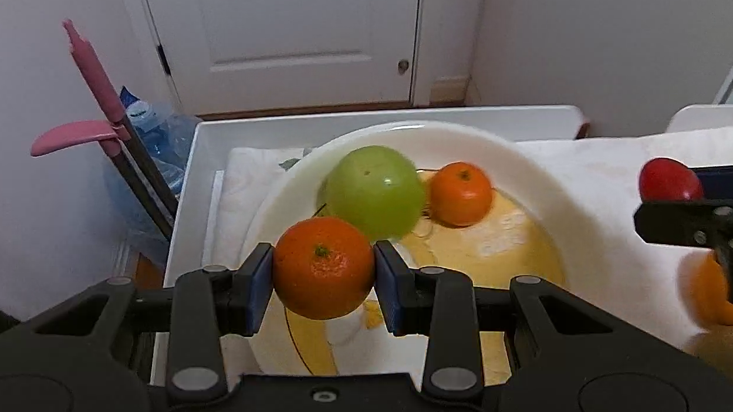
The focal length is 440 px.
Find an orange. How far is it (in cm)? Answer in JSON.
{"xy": [323, 259], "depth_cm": 13.3}
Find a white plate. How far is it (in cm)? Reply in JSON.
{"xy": [430, 142], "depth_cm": 27.3}
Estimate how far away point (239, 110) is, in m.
1.44
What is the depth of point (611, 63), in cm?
60.6
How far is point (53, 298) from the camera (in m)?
0.71
